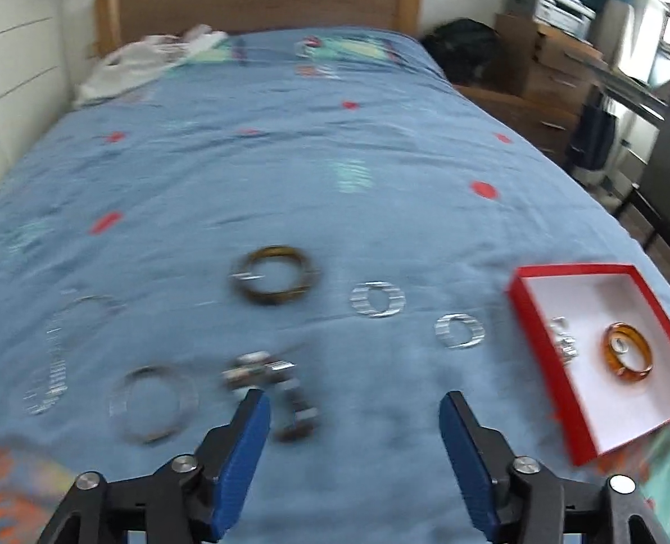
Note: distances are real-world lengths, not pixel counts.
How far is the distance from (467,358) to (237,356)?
7.64 inches

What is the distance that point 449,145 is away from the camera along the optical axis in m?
0.60

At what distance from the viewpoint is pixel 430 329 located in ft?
0.97

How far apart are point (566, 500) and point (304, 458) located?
7.70 inches

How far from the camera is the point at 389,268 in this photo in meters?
0.35

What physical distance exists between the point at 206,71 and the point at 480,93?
3.818 ft

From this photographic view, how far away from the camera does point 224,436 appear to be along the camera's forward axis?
0.08 m

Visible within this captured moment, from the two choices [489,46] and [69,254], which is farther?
[489,46]

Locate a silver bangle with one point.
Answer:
(153, 402)

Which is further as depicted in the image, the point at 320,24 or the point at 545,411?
the point at 320,24

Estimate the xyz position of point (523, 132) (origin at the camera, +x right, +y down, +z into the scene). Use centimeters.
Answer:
(95.2, -74.7, 150.0)

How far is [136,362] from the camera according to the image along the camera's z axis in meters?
0.26

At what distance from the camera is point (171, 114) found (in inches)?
27.27

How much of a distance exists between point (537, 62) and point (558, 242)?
1.41 m

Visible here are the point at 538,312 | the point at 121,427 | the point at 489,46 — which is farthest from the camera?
the point at 489,46

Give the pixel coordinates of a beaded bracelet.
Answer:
(285, 402)

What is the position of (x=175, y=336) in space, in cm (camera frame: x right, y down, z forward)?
(-14.3, 5.4, 28.1)

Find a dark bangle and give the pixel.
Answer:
(277, 276)

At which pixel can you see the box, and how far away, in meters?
(521, 293), 0.307 meters

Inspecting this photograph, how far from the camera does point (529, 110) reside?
140.8 centimetres

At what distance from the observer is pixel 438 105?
78.8cm
